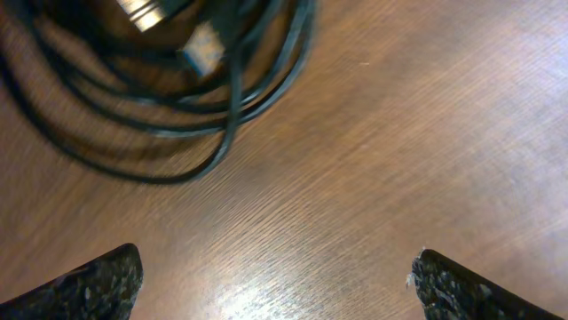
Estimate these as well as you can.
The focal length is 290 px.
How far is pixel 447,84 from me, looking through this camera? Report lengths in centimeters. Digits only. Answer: 13.8
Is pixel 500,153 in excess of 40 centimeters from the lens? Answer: no
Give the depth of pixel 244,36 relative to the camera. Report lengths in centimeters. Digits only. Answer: 13.7
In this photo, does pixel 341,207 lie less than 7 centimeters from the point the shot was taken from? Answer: no
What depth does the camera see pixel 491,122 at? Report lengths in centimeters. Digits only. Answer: 14.1
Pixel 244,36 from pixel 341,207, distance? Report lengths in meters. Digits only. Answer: 0.103
